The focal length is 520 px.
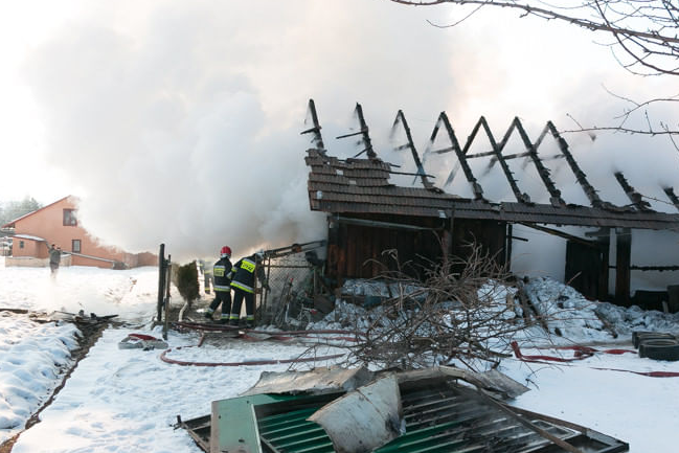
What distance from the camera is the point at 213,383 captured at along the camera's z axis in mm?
6591

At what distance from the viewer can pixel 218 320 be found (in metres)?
12.0

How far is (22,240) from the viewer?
35836mm

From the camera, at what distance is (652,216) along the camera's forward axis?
13022 millimetres

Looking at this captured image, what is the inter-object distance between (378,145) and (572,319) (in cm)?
781

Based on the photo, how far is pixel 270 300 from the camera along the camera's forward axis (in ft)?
41.1

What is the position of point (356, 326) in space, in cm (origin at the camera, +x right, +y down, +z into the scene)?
(20, 117, 604)

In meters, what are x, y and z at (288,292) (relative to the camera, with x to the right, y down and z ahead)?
(-1.19, 1.55, 12.21)

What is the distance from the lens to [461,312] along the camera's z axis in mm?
6201

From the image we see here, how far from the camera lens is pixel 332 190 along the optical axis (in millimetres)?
11700

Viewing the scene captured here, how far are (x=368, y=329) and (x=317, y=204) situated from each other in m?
5.72

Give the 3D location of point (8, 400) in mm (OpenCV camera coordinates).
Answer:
(-3452, 1822, 5543)

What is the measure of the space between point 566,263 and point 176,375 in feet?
36.6

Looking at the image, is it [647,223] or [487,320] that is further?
[647,223]

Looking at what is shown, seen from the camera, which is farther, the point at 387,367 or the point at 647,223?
the point at 647,223

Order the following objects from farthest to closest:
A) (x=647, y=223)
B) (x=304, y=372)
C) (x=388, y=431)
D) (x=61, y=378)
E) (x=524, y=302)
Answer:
1. (x=647, y=223)
2. (x=524, y=302)
3. (x=61, y=378)
4. (x=304, y=372)
5. (x=388, y=431)

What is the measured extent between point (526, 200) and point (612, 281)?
13.0ft

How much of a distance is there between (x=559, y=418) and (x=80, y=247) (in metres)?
38.3

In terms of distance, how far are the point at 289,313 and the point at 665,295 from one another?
9871mm

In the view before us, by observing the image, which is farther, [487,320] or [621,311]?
[621,311]

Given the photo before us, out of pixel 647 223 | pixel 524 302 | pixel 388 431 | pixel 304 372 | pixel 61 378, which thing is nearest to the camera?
pixel 388 431

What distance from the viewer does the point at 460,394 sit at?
4.92m

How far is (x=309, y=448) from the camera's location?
395 cm
